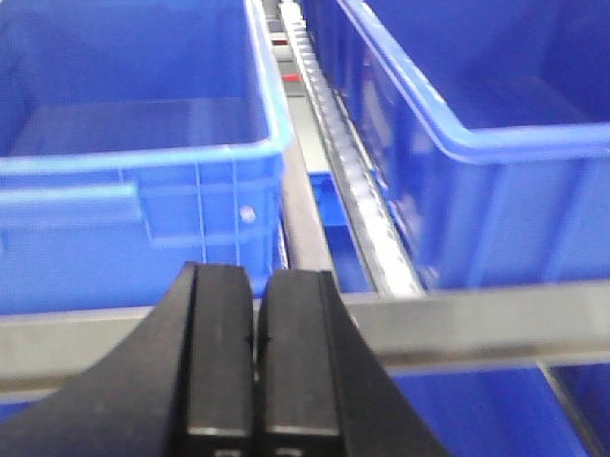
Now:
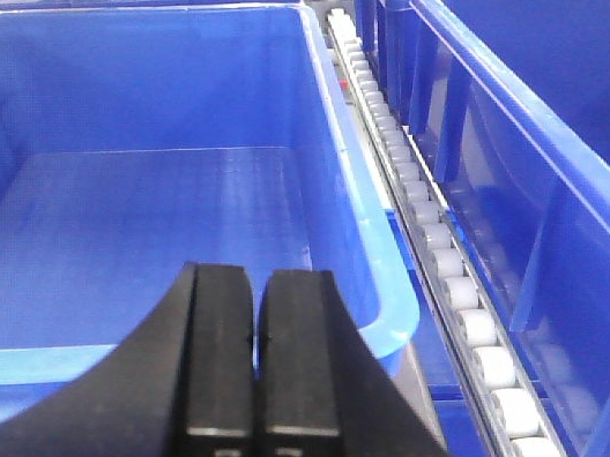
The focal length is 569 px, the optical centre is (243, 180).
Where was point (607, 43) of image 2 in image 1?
[477, 15]
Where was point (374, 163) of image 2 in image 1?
[309, 113]
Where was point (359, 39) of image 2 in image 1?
[304, 22]
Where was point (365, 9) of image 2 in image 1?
out of view
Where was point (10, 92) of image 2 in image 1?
[22, 55]
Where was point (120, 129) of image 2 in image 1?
[108, 85]
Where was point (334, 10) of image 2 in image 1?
out of view
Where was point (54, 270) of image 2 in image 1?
hidden
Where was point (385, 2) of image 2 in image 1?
out of view
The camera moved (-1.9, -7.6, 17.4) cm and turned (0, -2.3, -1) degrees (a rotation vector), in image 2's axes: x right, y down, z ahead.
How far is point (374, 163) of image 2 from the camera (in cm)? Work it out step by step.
Same point in image 1: (309, 113)
Lens distortion: small
Without the rotation = (309, 113) rotated by (0, 2.3, 1) degrees = (333, 114)
Parallax in y = 114 - 163 = -49 px
Pixels from centre = 114 - 180 = -66 px
Depth = (focal length * move down - pixels from centre * move ahead) / parallax = (569 * (-7.6) - (-66) * 17.4) / (-49) = (-4324.4 - (-1148.4)) / (-49) = -3176 / (-49) = 64.8 cm
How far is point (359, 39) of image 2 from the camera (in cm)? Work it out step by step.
Same point in image 1: (304, 22)
Lens distortion: small
Without the rotation = (304, 22) rotated by (0, 2.3, 1) degrees = (330, 22)
Parallax in x = 330 - 359 = -29 px
Pixels from centre = 330 - 243 = 87 px
Depth = (focal length * move right - pixels from centre * move ahead) / parallax = (569 * (-1.9) - 87 * 17.4) / (-29) = (-1081.1 - 1513.8) / (-29) = -2594.9 / (-29) = 89.5 cm
